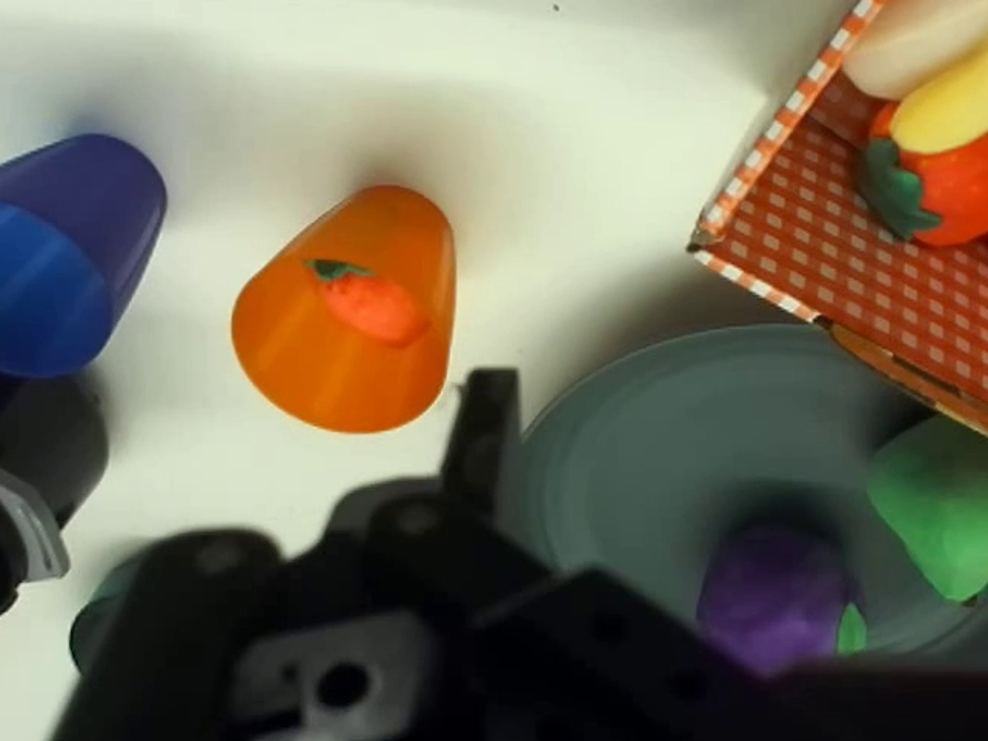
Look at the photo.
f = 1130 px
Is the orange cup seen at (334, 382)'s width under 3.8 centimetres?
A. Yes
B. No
B
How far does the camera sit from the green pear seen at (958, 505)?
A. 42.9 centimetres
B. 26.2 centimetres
A
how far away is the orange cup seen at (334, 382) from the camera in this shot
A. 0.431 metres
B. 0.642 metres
A
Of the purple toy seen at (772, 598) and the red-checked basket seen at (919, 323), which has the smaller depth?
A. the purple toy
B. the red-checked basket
B
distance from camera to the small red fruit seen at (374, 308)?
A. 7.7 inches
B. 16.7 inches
B
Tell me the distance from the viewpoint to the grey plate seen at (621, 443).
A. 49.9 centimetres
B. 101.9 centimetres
A
